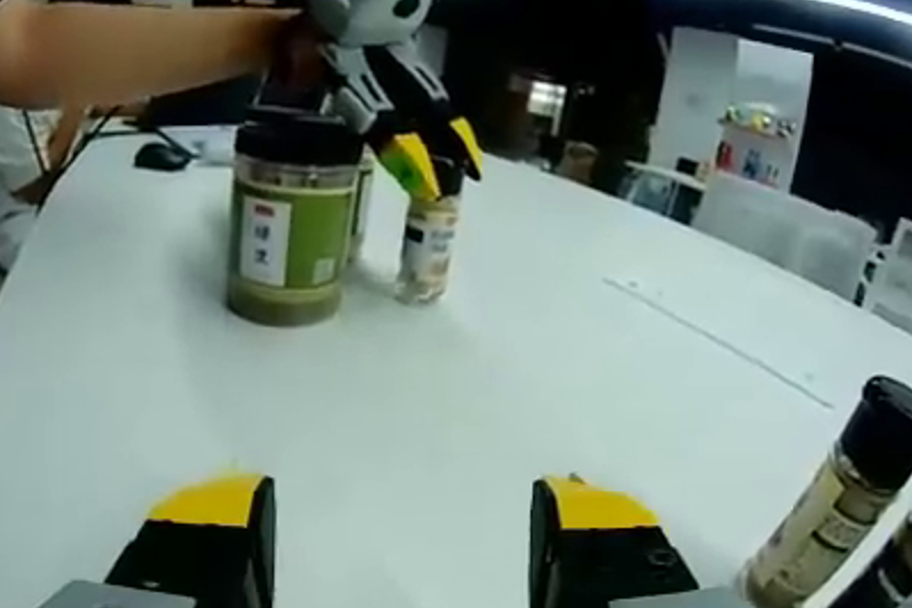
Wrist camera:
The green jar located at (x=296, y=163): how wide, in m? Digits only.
0.075
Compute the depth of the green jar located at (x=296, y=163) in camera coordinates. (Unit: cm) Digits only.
27.4
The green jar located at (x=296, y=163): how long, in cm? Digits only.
13.3
